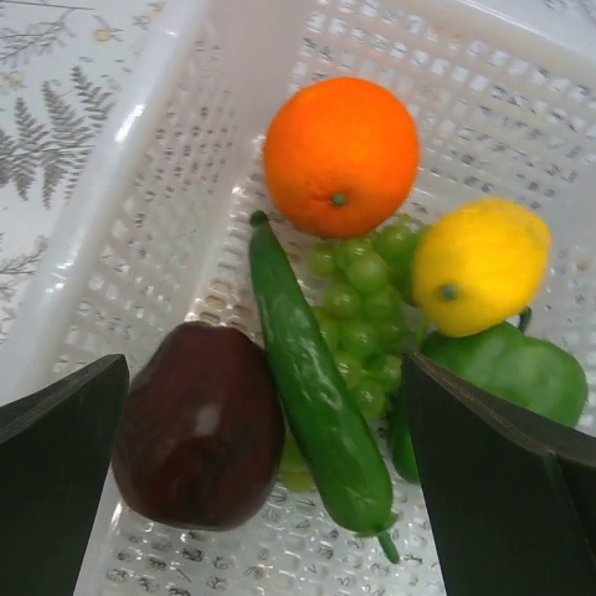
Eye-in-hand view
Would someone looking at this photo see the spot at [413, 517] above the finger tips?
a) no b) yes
a) no
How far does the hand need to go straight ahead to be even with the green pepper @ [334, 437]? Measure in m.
0.005 m.
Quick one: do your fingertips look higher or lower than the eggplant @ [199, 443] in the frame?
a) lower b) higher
b) higher
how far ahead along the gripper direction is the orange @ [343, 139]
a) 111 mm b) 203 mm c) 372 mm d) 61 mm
a) 111 mm
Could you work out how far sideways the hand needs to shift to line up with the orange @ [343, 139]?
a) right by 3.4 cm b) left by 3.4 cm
a) right by 3.4 cm
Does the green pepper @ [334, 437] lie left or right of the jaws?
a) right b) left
a) right
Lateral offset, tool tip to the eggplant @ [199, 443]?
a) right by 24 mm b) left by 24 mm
b) left by 24 mm
